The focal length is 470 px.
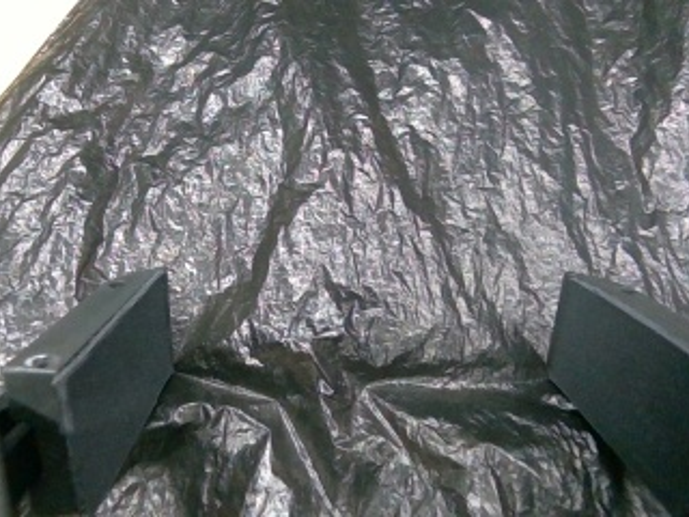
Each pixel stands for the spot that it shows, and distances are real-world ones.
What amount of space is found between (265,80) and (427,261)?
92mm

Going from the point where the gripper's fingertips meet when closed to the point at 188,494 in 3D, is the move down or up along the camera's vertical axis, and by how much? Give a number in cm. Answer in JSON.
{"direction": "down", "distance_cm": 3.7}

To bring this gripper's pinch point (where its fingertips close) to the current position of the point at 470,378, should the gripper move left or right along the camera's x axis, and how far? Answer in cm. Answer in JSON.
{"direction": "right", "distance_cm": 3.2}

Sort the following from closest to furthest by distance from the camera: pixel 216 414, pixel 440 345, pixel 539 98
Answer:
pixel 216 414 → pixel 440 345 → pixel 539 98

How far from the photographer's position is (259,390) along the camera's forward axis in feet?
0.403

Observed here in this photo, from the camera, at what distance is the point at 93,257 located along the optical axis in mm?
137

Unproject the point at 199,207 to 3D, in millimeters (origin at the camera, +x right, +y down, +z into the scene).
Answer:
(-47, -16, 149)

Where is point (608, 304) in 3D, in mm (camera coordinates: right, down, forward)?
(46, 8, 85)

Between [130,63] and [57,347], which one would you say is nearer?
[57,347]

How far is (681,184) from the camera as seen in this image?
0.153 m

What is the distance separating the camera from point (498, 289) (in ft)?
0.447

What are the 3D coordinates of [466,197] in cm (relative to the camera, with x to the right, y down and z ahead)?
(3.8, -2.0, 15.2)

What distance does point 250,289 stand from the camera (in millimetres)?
134

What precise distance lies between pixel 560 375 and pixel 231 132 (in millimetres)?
127

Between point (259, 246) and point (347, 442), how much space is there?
0.062 meters

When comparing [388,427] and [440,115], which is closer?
[388,427]

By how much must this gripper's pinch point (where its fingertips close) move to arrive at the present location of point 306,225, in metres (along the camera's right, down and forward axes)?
(-0.013, -0.019, 0.031)

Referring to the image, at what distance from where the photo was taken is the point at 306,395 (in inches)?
4.79

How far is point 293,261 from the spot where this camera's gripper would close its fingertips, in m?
0.031

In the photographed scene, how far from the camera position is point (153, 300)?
0.270 ft

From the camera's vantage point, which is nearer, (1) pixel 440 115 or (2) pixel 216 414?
(2) pixel 216 414

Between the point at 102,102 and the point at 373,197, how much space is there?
111mm

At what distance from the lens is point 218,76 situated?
0.176 m

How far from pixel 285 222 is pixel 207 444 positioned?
7.2cm

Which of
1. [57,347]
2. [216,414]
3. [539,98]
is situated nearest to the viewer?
[57,347]

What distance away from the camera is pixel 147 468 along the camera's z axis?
8.8cm
